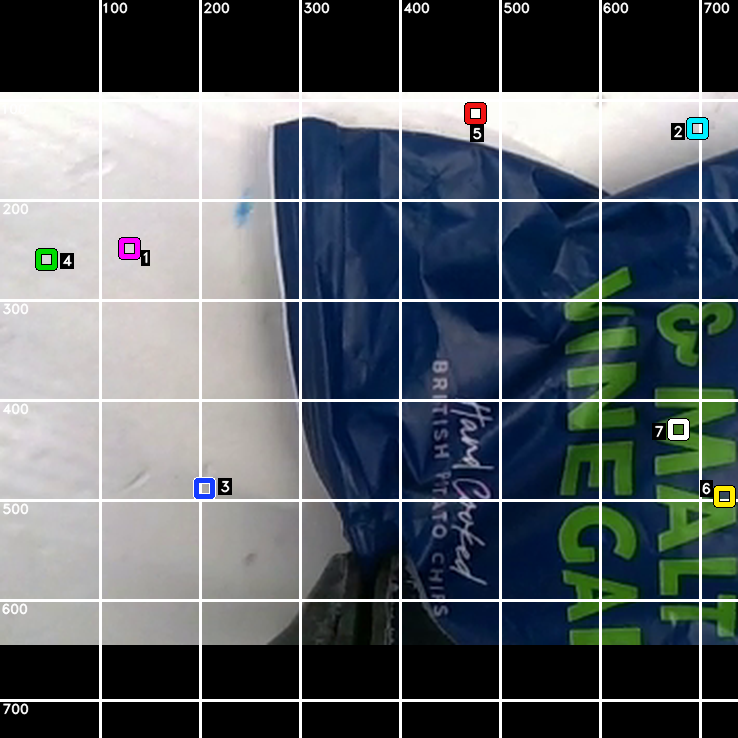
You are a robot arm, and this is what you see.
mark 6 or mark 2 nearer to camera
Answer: That would be mark 6.
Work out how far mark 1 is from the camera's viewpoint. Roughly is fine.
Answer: 14 cm, roughly.
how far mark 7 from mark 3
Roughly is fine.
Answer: Roughly 9 cm in a straight line.
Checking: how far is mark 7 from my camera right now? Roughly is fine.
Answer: 13 cm.
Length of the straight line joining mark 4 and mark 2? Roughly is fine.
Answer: ~12 cm
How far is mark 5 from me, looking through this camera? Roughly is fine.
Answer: It's 15 cm away.
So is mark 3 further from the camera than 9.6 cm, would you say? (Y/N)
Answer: Y
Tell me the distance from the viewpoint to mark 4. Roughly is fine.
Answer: The camera is 14 cm from mark 4.
